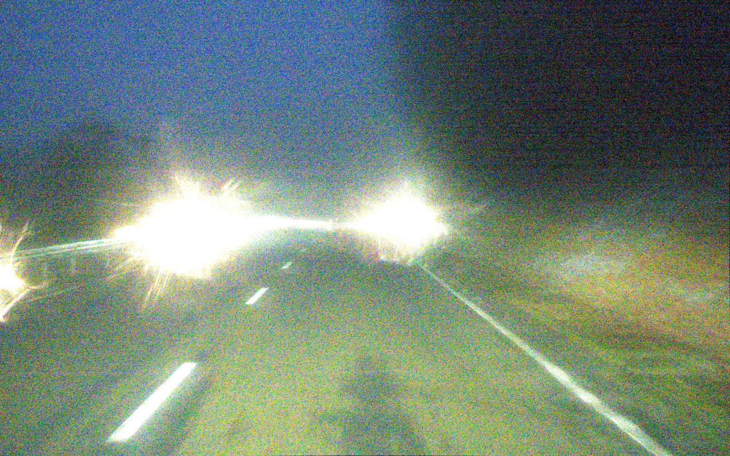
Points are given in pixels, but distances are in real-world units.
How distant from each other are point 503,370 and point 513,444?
4080 mm

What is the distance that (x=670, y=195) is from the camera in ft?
78.3

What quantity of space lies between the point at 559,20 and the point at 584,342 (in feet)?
62.8

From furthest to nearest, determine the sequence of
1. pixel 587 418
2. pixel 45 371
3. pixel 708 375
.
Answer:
pixel 45 371 > pixel 708 375 > pixel 587 418

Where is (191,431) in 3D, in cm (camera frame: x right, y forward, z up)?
(-117, 891, -141)

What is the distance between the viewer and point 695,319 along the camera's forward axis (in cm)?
1417

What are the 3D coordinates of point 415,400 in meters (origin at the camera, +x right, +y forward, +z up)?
(0.42, 10.45, -1.41)

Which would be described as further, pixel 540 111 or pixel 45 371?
pixel 540 111

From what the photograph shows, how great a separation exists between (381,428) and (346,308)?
1027 centimetres

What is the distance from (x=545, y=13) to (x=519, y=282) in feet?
40.5

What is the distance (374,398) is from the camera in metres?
10.5

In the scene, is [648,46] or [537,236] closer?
[648,46]

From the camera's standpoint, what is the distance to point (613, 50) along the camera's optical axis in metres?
31.9

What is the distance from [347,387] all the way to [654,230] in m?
11.3

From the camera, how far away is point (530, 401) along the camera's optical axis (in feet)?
34.5

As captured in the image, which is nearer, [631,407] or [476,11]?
[631,407]

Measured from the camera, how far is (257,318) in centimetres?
1766

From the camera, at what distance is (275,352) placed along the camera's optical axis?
13.6 meters

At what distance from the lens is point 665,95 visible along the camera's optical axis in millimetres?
27455

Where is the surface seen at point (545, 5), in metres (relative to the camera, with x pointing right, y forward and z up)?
(4.82, 34.25, 5.71)

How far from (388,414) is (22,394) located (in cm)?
309

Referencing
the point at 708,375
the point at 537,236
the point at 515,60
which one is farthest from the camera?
the point at 515,60

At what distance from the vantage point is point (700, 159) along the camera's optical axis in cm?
2442
